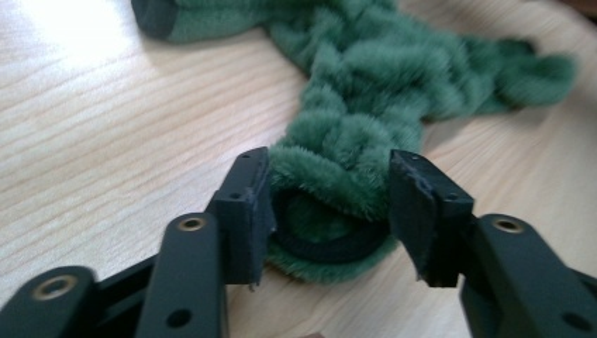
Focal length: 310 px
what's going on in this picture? a black gripper has its two jaws on either side of one end of a fuzzy, scrunched green fabric item lying on a light wood-grain surface.
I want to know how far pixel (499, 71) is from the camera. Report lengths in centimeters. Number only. 18.3
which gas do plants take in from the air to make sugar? carbon dioxide
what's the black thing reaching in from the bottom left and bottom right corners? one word gripper
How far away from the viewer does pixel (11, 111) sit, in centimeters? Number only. 10.7
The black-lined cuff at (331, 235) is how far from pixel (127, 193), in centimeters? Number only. 7.1
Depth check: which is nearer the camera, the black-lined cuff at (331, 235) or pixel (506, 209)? black-lined cuff at (331, 235)
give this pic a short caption fuzzy green fabric between gripper jaws
